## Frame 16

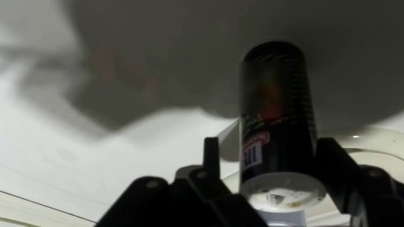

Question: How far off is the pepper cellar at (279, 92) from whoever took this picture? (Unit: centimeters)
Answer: 17.5

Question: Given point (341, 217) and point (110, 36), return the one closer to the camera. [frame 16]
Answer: point (110, 36)

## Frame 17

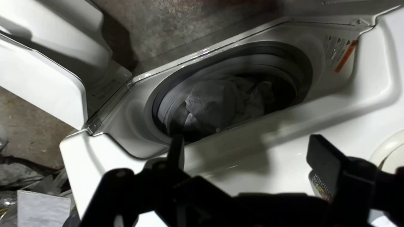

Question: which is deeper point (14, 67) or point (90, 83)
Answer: point (90, 83)

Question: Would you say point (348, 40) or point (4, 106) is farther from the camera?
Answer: point (4, 106)

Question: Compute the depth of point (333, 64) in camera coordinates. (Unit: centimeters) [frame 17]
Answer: 47.7

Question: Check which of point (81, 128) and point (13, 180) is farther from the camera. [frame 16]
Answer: point (13, 180)

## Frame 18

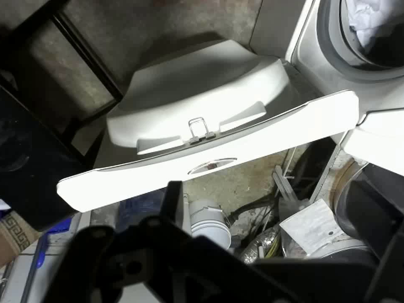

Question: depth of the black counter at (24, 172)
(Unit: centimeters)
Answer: 75.2

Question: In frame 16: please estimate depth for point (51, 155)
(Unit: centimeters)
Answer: 31.9

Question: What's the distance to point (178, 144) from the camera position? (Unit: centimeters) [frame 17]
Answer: 14.0

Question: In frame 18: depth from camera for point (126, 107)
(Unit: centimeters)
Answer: 66.0

